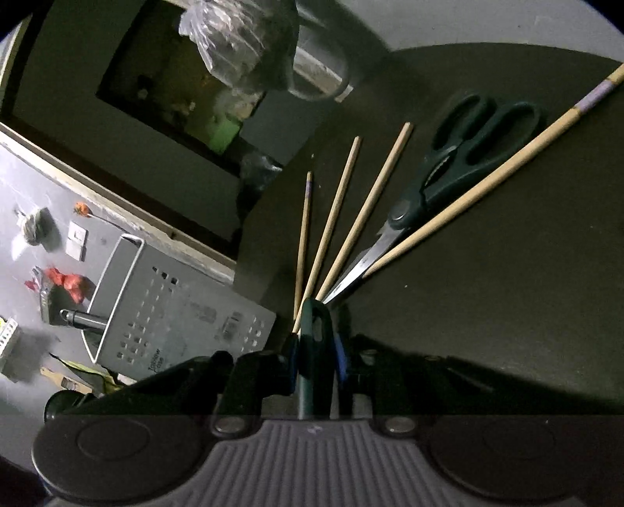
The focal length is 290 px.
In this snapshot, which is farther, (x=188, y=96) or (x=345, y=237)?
(x=188, y=96)

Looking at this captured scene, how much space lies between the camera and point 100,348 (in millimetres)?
187

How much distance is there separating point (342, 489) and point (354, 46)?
2.485 feet

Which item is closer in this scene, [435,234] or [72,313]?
[435,234]

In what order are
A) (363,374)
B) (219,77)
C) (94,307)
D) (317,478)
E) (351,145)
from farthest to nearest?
(219,77), (351,145), (94,307), (363,374), (317,478)

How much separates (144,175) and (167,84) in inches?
27.09

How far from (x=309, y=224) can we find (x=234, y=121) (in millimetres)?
1760

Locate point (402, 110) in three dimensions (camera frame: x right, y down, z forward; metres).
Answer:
(0.090, -0.167, 0.258)

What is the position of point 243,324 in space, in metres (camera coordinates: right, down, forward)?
(-0.068, 0.051, 0.262)

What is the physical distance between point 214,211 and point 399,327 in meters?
2.05

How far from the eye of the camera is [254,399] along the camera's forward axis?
67 mm

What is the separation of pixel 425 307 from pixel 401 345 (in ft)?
0.07

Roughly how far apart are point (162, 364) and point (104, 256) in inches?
38.92

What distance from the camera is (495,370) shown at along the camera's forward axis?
0.304ft

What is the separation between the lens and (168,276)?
0.23m

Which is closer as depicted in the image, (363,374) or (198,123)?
(363,374)

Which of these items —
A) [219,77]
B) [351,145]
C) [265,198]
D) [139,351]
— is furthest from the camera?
[265,198]

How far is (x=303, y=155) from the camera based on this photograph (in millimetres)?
483

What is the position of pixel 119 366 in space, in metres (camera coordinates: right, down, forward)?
(-0.168, 0.082, 0.196)

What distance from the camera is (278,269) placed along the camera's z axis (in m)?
0.33

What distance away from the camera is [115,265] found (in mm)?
260

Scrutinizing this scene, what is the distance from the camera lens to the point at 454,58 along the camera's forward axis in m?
0.22

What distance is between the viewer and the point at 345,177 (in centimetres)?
28.1
